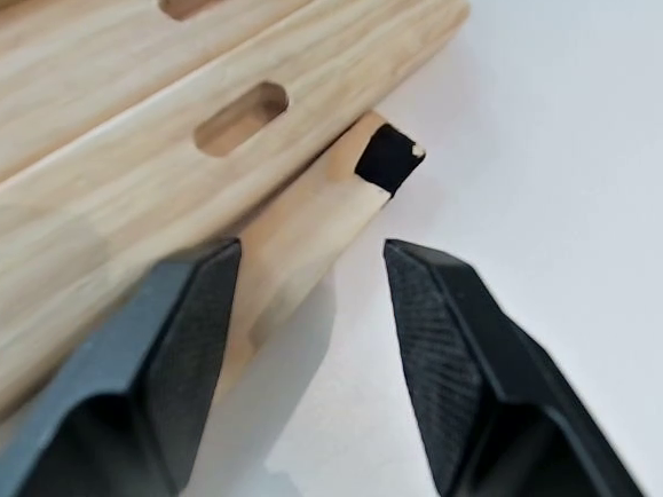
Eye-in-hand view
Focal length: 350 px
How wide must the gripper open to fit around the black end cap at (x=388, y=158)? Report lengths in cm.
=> 1.6 cm
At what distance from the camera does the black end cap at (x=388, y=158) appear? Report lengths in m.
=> 0.113 m
